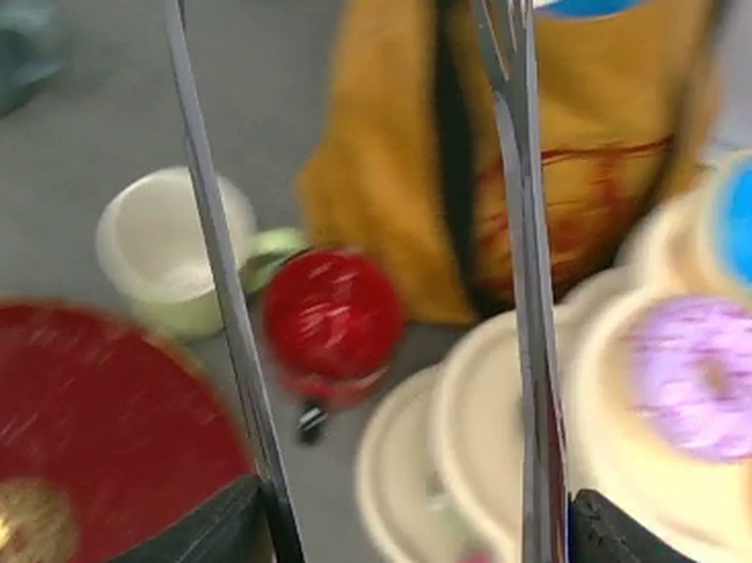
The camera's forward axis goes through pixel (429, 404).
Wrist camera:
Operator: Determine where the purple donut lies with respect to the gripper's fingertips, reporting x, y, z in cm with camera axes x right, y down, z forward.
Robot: [10.8, -2.9, 15.2]
